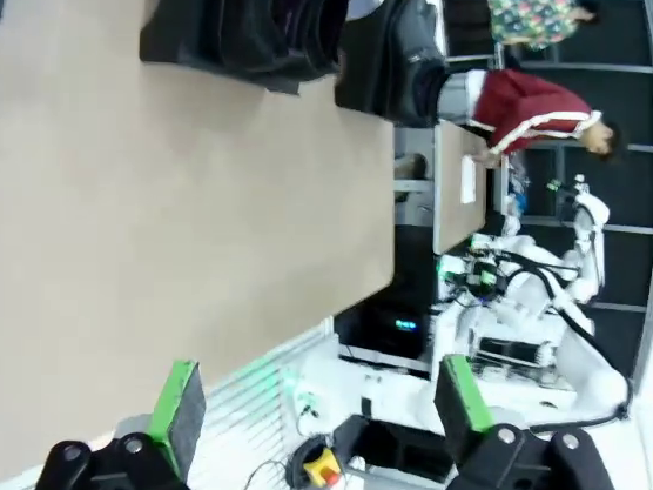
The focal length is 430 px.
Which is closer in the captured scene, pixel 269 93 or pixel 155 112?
pixel 155 112

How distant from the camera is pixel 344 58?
2.435 feet

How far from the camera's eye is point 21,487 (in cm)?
38.3

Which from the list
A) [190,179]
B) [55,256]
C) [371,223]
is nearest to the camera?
[55,256]

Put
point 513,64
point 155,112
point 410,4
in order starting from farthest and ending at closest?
point 513,64
point 410,4
point 155,112

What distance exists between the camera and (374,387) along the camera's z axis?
874 mm

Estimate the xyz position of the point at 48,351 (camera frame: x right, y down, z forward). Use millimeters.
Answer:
(-256, 98, 326)

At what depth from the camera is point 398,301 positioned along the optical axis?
2070 mm

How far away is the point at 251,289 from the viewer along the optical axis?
23.08 inches

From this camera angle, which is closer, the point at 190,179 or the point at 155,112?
the point at 155,112

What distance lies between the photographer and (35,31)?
0.284 metres

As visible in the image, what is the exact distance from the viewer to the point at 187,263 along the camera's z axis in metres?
0.481

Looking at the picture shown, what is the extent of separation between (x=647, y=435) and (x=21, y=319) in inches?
176.91

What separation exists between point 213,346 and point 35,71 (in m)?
0.383

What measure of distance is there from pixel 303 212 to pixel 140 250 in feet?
1.039

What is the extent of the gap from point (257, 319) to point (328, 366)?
40.1cm

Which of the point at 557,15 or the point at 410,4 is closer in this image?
the point at 410,4

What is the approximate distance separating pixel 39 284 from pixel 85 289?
51 millimetres

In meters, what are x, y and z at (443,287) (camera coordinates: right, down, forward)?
(0.549, 0.198, 1.944)

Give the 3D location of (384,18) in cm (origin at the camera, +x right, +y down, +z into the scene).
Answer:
(10.5, -40.6, 68.5)

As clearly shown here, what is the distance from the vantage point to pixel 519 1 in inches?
88.61

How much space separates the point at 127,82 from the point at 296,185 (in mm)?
330

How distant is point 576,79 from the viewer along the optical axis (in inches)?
144.26
